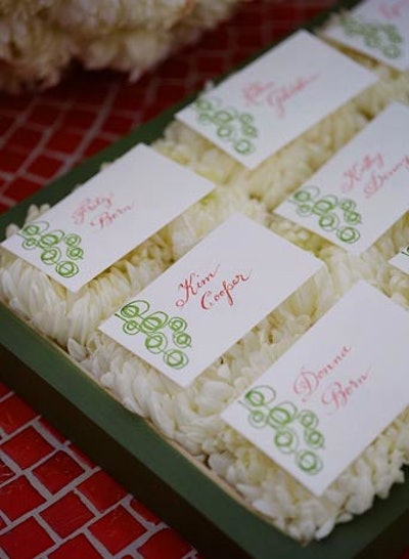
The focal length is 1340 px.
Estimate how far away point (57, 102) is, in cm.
66.4
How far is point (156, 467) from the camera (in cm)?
49.2
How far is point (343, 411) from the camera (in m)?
0.491
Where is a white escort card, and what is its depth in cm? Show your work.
Pixel: (211, 298)
Edges: (129, 349), (292, 245)
Apparent size = √((292 − 129)² + (349 − 245)²) = 193 px
Physical size ≈ 7.6 cm
Depth = focal length × physical size ÷ apparent size = 1340 × 7.6 ÷ 193 = 52.8 cm
